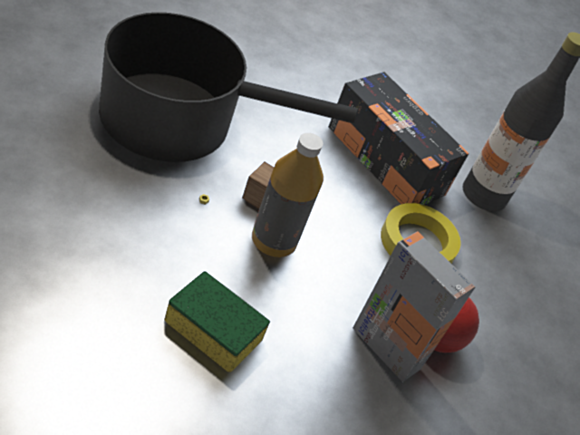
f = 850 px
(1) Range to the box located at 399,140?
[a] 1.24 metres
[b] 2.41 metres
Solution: a
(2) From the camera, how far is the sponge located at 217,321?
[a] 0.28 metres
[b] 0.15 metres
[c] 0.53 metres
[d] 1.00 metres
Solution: d
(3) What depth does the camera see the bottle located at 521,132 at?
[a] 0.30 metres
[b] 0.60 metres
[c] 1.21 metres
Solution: c
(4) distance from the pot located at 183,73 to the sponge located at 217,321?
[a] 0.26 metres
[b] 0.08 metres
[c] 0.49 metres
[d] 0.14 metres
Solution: c
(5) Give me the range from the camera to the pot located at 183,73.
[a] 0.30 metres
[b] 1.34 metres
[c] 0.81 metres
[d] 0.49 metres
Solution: b
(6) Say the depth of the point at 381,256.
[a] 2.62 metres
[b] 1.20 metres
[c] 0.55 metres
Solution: b
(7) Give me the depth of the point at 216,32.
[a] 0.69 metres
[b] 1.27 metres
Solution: b
